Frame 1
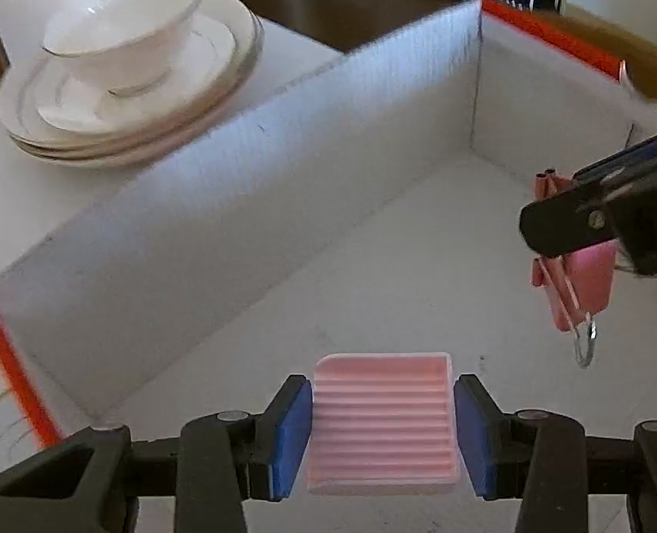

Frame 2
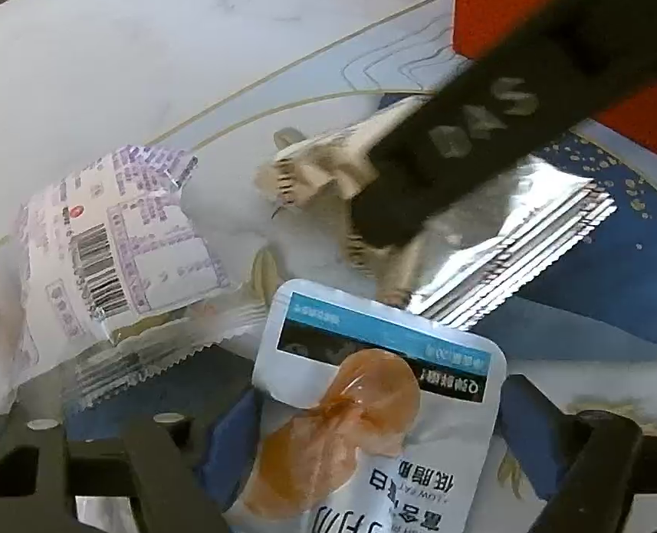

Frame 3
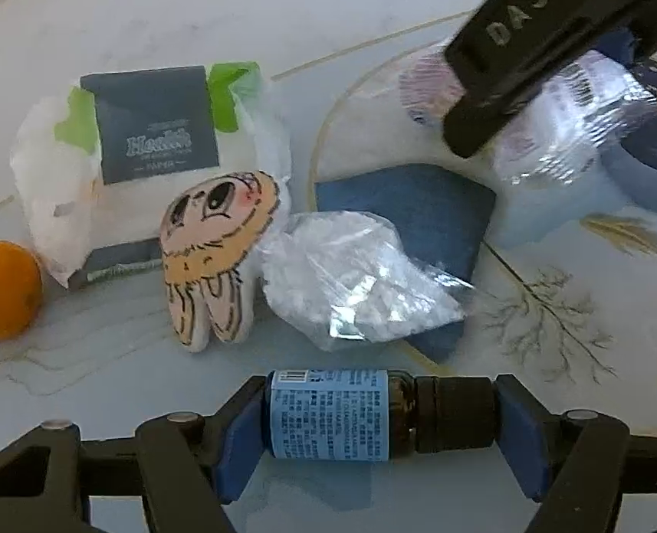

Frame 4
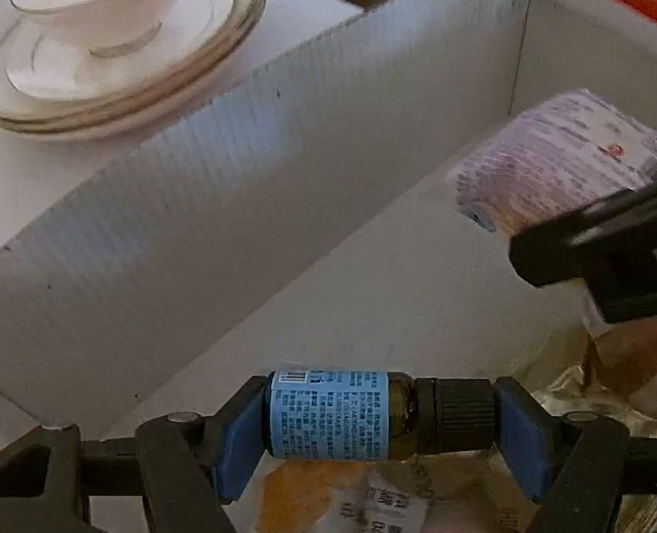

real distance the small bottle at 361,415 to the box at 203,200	8.9 centimeters
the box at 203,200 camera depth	18.3 centimeters
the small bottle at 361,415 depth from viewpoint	13.6 centimeters
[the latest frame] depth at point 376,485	19.1 centimeters
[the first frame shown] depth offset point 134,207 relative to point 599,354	-4.6 centimeters
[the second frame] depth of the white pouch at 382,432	13.8 centimeters
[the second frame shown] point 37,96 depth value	29.1 centimeters
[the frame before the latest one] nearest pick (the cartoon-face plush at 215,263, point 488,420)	point 488,420
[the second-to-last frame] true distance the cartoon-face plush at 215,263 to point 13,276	7.9 centimeters
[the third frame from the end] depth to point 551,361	16.8 centimeters
